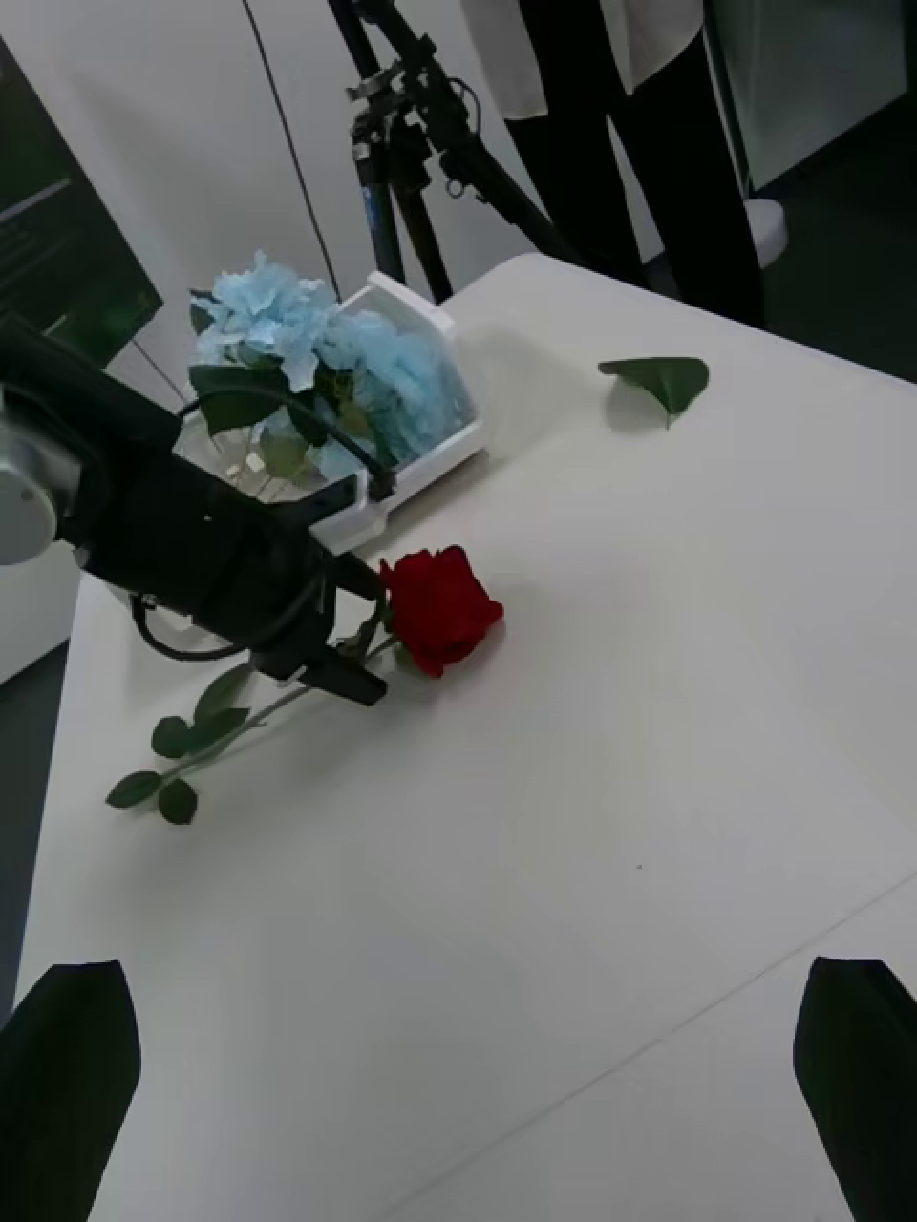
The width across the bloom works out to 7 cm.
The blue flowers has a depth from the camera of 65 cm.
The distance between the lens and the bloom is 49 cm.
